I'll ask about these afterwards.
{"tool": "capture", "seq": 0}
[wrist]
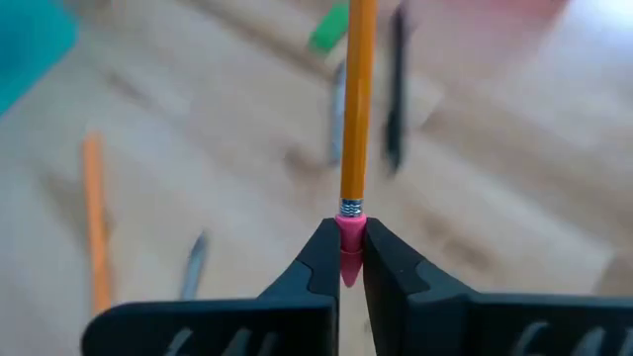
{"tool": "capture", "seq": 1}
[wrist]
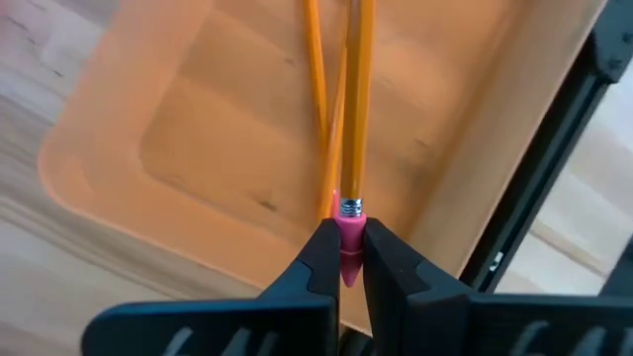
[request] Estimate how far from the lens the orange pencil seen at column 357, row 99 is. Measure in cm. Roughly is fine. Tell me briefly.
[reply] Roughly 8cm from the viewpoint.
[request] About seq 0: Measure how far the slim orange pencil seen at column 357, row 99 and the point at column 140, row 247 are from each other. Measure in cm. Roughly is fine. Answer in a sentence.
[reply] It's about 22cm.
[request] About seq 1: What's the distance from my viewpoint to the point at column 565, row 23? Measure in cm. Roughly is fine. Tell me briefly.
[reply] Looks like 18cm.
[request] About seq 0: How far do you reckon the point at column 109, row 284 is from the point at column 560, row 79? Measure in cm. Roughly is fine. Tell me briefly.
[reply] Somewhere around 37cm.
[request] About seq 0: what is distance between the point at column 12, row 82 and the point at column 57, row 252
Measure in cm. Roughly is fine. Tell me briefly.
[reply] Straight line: 16cm.
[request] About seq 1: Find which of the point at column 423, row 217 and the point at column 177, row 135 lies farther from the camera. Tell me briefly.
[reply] Probably the point at column 423, row 217.
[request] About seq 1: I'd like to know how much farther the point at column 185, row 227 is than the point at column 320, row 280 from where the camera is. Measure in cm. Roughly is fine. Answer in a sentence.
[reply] It's 13cm farther away.
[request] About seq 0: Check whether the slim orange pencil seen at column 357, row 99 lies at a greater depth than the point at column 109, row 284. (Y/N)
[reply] N
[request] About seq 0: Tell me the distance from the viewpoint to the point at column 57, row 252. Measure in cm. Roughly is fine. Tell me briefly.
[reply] 24cm.
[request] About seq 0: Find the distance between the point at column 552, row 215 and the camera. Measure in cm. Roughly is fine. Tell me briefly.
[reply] 21cm, roughly.
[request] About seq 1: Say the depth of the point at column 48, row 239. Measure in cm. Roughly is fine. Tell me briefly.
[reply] Around 18cm.
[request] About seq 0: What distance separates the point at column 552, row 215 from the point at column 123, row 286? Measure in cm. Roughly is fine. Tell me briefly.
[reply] approx 30cm
